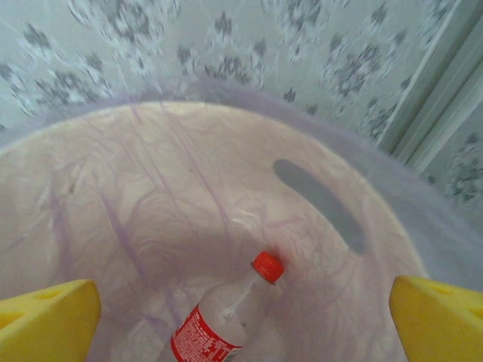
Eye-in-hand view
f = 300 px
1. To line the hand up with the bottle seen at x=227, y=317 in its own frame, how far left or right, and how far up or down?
Shift 1.4 centimeters to the left and 15.8 centimeters down.
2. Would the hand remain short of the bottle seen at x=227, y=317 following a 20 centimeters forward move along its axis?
no
